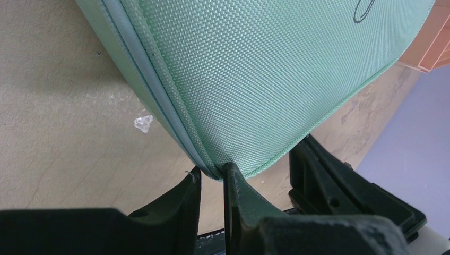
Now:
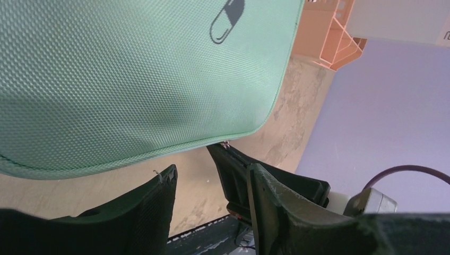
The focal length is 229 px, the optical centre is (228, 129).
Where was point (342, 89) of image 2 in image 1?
[426, 92]
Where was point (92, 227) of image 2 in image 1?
on the gripper
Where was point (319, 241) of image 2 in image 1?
on the gripper
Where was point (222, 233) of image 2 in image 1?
hidden
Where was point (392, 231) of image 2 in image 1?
on the gripper
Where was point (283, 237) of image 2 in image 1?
on the gripper
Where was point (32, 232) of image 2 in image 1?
on the gripper
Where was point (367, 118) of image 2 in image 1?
out of view
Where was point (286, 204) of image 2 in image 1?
on the gripper
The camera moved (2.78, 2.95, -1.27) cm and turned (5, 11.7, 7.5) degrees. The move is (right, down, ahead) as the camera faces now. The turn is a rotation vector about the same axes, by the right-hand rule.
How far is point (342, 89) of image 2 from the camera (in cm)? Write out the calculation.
In image 1: (426, 92)
Lens distortion: small
With the camera's turn undone = (426, 92) rotated by (-5, -11.7, -7.5) degrees = (350, 97)
Parallax in x = 350 - 342 = 8 px, too small to triangulate
Estimated depth ≈ 81.8 cm
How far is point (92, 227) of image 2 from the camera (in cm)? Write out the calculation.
In image 1: it moves with the camera, so can't triangulate
Estimated depth ≈ 5.5 cm
